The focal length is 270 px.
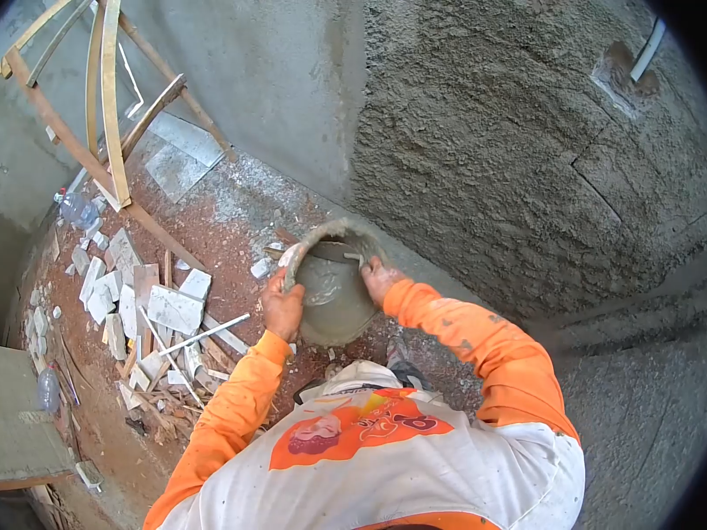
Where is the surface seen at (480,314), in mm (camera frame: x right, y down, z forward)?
(184, 70, 356)

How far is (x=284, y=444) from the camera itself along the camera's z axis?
212 mm

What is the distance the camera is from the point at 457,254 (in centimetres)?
119.1

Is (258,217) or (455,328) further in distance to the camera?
(258,217)

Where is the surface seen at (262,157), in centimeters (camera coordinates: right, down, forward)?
(-60.3, -74.0, 166.9)

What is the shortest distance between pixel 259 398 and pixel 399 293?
28.9 centimetres

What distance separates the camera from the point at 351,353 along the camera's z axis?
131.4 cm

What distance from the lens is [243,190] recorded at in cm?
165.3

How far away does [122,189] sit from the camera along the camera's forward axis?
0.805 meters

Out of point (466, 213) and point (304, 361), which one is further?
point (304, 361)

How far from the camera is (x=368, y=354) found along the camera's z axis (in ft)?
4.361

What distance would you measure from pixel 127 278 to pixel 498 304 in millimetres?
2293

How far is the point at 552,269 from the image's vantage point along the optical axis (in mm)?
790

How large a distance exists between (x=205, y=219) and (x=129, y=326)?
0.885 metres

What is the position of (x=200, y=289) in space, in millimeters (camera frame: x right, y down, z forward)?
(-821, 130, 1293)

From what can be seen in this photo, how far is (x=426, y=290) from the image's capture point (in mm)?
451

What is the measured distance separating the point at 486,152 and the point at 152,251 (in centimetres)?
198.1

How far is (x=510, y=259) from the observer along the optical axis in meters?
0.947

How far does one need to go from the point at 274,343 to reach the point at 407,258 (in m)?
1.150

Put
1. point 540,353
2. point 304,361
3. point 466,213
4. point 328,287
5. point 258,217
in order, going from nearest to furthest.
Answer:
point 540,353
point 328,287
point 466,213
point 304,361
point 258,217

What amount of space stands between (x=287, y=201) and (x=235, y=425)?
1.461 metres

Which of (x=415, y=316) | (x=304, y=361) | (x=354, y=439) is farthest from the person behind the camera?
(x=304, y=361)
